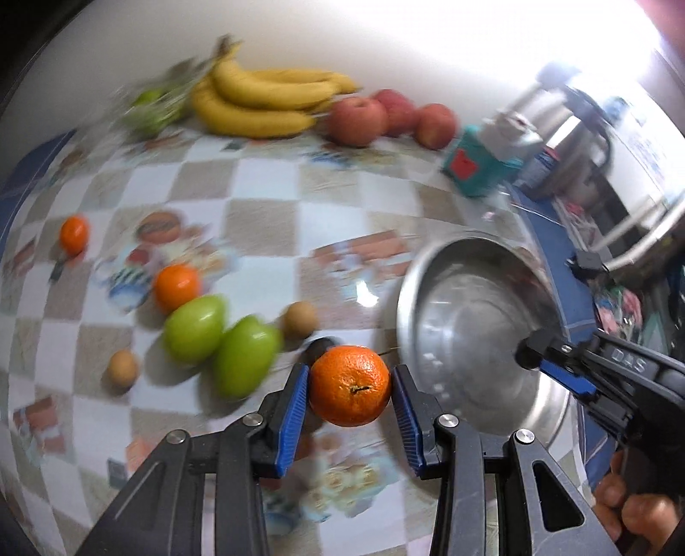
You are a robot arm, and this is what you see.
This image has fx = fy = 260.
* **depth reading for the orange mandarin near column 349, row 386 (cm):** 11
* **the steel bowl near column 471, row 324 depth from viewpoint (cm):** 24
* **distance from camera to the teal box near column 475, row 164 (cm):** 28
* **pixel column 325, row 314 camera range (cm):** 20
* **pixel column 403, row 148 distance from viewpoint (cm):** 33
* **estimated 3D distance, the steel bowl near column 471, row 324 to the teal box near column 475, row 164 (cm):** 21
